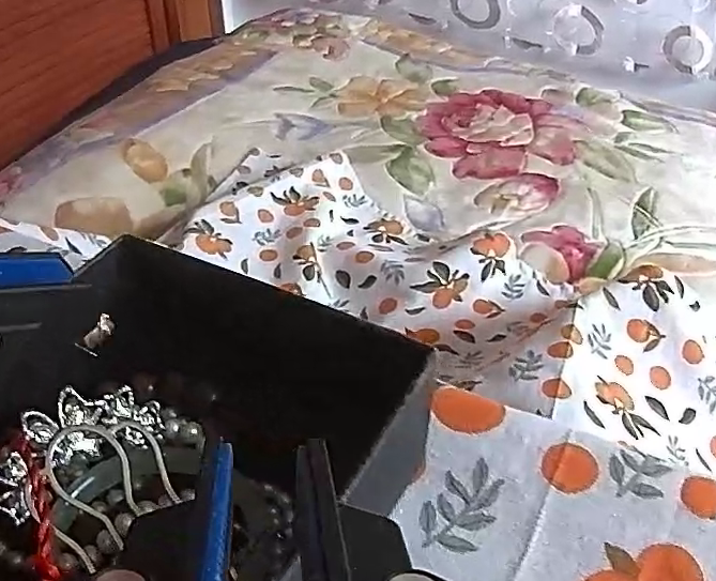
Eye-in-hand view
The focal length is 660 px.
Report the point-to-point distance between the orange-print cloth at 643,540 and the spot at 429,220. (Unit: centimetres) about 65.7cm
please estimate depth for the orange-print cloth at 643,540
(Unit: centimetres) about 19.6cm
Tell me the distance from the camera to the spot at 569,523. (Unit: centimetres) about 20.3cm
